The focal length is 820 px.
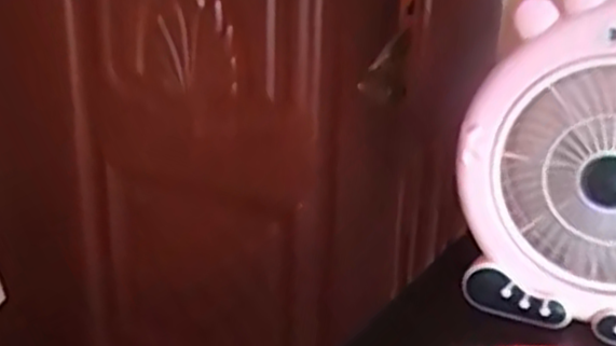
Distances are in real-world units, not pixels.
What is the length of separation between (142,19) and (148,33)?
26 mm

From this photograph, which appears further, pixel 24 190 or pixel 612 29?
pixel 24 190

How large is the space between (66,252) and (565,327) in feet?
3.47

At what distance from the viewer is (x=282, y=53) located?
1174 millimetres

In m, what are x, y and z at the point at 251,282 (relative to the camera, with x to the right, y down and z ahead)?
(-0.100, 0.197, 1.464)

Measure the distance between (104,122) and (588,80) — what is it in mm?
981

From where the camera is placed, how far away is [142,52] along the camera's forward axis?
134.3 cm

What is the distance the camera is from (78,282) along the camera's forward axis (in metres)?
1.52

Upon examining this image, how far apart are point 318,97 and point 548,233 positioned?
0.54 metres

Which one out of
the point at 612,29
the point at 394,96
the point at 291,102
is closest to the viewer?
the point at 612,29

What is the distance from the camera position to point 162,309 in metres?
1.54

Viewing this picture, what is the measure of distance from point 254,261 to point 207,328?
0.636 feet

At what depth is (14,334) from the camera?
4.798 ft

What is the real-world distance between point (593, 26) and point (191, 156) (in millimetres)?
848

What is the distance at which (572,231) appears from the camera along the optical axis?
2.193 feet

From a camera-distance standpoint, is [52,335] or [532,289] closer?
[532,289]

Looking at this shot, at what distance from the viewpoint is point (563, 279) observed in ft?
2.23

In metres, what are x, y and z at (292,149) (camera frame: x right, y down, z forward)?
(-0.023, -0.036, 1.243)

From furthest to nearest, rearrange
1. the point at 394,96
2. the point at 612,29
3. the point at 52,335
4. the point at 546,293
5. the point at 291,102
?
the point at 52,335, the point at 291,102, the point at 394,96, the point at 546,293, the point at 612,29

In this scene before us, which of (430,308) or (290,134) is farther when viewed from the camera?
(290,134)

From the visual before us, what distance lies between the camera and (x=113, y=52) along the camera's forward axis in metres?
1.38

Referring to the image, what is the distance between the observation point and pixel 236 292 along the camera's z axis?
149.4 centimetres

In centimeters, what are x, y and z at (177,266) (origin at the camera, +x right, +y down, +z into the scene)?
(-24.0, 17.3, 150.9)
